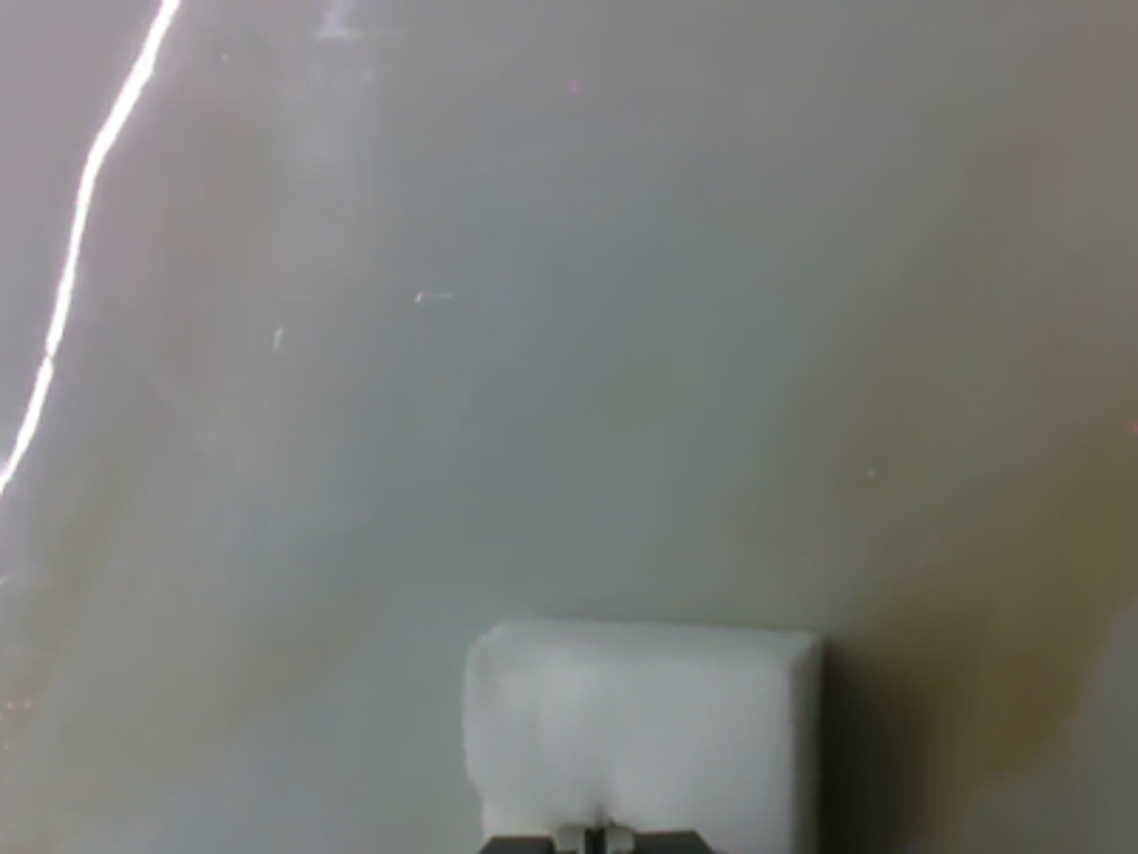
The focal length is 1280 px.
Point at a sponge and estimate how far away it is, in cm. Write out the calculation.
Pixel: (637, 722)
Endpoints: (464, 736), (816, 756)
Apparent size = sqrt((816 - 464)^2 + (756 - 736)^2) = 353 px
Actual size ≈ 7.0 cm
Distance from the camera = focal length * actual size / apparent size = 1280 * 7.0 / 353 = 25.4 cm
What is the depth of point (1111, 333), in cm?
24.0
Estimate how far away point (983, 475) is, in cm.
24.8
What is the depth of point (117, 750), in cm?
31.1
